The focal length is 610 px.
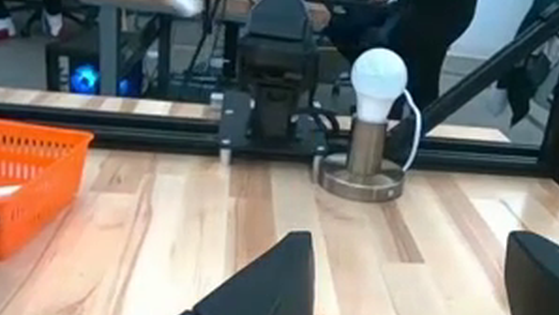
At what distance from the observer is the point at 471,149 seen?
760 mm

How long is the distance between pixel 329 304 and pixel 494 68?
0.377 meters

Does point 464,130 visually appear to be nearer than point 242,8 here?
Yes

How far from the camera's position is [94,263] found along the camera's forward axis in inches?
19.42

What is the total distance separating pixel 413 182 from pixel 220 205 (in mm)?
231

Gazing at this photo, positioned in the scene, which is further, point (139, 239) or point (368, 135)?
point (368, 135)

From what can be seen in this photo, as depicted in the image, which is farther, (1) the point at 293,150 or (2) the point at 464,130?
(2) the point at 464,130

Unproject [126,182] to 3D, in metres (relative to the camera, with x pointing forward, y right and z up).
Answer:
(0.629, -0.149, -0.025)

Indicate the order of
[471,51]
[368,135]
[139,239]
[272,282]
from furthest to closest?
[471,51]
[368,135]
[139,239]
[272,282]

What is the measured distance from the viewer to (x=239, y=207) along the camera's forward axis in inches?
23.65

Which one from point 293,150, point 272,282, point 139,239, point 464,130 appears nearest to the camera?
point 272,282

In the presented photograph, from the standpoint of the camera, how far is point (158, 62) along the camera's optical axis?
2831mm

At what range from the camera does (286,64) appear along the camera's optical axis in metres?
0.659

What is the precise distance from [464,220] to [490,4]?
3678mm

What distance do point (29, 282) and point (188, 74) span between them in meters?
2.697

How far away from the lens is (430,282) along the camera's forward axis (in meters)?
0.500

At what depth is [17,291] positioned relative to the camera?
1.489 ft

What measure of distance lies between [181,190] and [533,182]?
0.426 m

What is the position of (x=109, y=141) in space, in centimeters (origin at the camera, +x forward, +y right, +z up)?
(70.9, -18.6, 1.8)

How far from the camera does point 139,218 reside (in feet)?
1.844

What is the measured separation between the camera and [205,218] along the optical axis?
575 mm

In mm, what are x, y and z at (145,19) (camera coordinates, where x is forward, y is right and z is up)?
(2632, -548, 577)

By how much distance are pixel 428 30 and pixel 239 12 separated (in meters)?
0.656
